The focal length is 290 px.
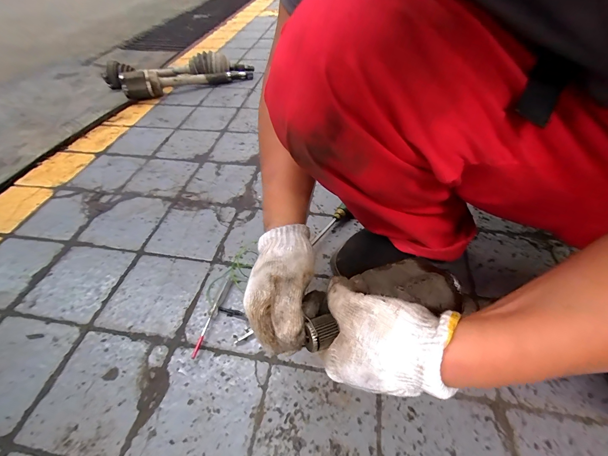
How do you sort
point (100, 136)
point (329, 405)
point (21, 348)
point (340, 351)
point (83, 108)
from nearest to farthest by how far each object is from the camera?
1. point (340, 351)
2. point (329, 405)
3. point (21, 348)
4. point (100, 136)
5. point (83, 108)

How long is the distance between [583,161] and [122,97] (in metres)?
1.22

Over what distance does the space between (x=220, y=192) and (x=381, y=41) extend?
559 mm

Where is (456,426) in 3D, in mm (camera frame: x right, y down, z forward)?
(191, 249, 365)

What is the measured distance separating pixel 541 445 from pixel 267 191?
441mm

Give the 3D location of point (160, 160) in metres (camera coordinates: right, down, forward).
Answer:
(-0.383, -0.181, 0.764)

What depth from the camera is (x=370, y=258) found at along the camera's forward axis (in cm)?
49.8

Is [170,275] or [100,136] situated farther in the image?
[100,136]

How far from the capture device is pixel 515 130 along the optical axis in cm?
22.3

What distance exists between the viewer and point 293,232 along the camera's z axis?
30.4 centimetres

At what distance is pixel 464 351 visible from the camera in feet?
0.66

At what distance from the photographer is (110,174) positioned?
72.9 centimetres

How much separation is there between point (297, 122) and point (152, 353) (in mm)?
410

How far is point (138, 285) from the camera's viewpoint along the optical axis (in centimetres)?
51.0

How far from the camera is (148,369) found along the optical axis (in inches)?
16.43

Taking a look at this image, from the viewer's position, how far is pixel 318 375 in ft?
1.32

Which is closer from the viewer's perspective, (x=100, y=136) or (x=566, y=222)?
(x=566, y=222)

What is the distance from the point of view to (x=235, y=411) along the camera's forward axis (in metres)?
0.38

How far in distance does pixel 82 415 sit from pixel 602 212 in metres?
0.65

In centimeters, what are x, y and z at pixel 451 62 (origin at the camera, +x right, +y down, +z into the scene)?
(9.7, -10.9, 18.8)

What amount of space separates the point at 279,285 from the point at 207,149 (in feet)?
2.12

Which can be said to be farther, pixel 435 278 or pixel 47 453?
pixel 47 453

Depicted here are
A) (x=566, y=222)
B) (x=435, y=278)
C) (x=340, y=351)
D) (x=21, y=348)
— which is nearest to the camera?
(x=340, y=351)
